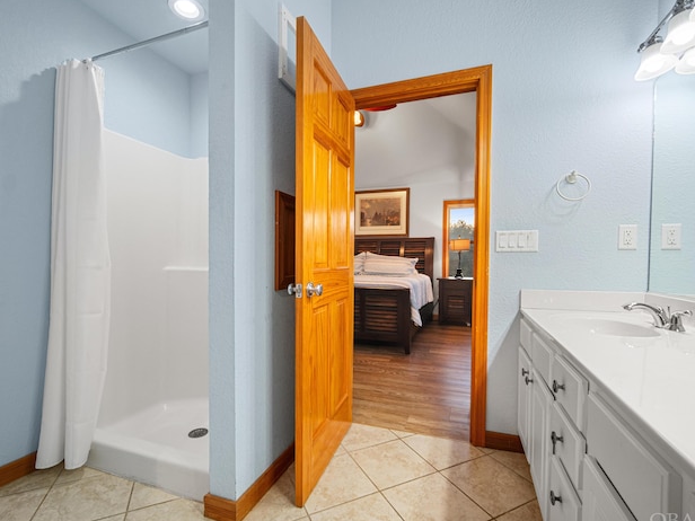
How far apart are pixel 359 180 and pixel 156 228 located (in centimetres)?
427

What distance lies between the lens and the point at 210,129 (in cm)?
123

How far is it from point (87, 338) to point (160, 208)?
929 millimetres

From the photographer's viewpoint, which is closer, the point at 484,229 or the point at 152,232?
the point at 484,229

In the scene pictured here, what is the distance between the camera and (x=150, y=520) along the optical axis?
4.10 feet

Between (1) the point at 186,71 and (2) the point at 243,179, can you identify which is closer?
(2) the point at 243,179

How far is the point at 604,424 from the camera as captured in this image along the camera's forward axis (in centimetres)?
68

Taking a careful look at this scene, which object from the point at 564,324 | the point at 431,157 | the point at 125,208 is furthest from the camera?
the point at 431,157

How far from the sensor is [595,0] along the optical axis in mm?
1593

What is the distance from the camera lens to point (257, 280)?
4.43 feet

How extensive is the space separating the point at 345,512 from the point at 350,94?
2.14 meters

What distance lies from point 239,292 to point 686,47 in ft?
6.82

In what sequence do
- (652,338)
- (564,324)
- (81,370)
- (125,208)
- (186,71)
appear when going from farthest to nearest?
(186,71), (125,208), (81,370), (564,324), (652,338)

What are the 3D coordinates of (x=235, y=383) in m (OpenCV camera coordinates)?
(-0.43, 0.48, 1.22)

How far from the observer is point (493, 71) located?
1736 mm

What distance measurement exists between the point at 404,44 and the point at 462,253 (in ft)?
13.5

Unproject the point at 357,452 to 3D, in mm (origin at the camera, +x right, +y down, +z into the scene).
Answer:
(53, 1059, 1728)

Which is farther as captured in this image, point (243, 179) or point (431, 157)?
point (431, 157)

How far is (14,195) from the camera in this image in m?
1.48

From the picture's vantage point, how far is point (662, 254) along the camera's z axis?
4.88 feet

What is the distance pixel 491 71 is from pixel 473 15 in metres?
0.35

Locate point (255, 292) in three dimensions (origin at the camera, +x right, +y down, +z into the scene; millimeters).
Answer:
(-389, 136, 1334)

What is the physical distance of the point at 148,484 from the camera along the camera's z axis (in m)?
1.44
